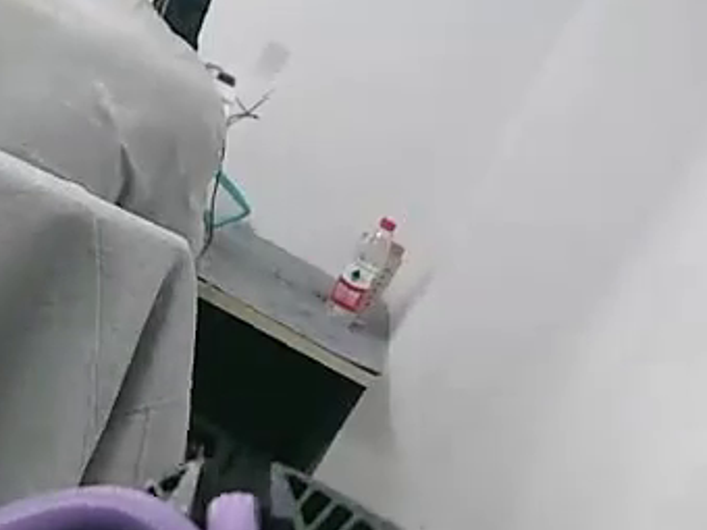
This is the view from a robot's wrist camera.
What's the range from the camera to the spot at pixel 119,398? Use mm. 631 millimeters
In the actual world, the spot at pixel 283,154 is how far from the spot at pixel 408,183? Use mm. 265 millimeters
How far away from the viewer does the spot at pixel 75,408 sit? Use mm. 610 millimeters
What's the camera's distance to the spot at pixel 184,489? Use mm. 121 millimeters
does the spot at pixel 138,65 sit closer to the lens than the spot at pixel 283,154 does yes
